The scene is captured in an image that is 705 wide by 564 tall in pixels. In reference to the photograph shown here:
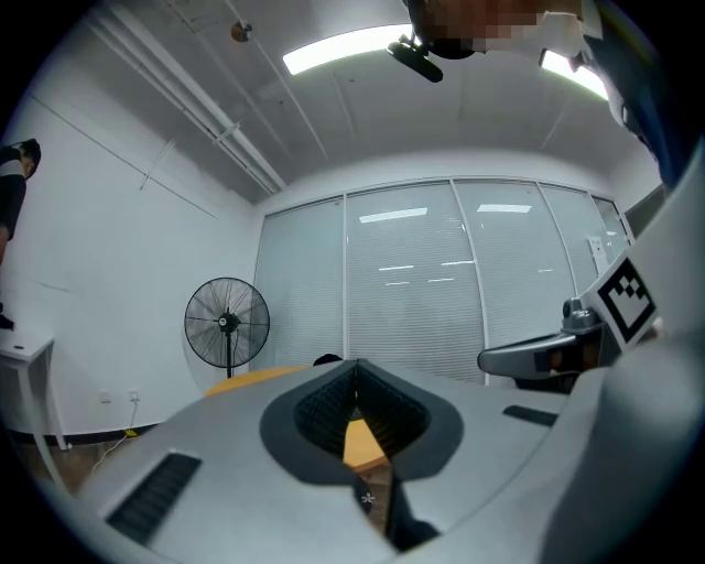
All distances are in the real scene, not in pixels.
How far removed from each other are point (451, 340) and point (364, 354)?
655 millimetres

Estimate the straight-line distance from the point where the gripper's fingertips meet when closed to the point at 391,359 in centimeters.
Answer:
120.0

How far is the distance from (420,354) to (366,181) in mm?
1665

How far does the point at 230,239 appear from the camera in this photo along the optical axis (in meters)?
1.544

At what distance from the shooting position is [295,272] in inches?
60.36

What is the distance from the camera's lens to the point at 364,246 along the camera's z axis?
141.8 centimetres

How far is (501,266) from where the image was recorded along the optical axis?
1.060 meters

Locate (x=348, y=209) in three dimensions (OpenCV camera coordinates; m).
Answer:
(-0.050, -0.699, 1.549)

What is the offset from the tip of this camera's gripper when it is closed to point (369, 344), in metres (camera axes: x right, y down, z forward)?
(0.113, 0.430, 1.111)

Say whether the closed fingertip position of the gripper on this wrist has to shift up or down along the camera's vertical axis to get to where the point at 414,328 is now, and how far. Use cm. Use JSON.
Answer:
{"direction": "down", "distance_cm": 29.9}

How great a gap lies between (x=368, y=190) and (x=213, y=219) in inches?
64.16

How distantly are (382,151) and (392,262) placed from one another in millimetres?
1381

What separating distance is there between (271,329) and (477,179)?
248.0 centimetres

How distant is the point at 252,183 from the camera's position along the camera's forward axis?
75.34 inches

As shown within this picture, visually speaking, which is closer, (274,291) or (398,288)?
(398,288)

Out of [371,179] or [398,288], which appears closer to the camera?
[398,288]

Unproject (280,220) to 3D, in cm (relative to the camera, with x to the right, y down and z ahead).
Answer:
(-84.0, -69.2, 175.1)

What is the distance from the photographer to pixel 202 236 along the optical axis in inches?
48.83

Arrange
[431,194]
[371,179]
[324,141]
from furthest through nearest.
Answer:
[324,141], [371,179], [431,194]

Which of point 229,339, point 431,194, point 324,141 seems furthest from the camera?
point 324,141

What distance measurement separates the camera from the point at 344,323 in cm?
129.8

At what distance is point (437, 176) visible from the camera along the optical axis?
1355 mm

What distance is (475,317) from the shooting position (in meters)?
1.051

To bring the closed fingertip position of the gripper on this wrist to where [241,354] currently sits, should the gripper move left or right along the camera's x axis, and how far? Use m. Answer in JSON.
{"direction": "left", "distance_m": 0.956}

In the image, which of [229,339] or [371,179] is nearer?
[229,339]

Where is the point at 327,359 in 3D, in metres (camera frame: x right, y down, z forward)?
(-0.175, 0.528, 1.046)

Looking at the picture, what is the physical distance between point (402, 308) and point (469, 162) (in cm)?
170.4
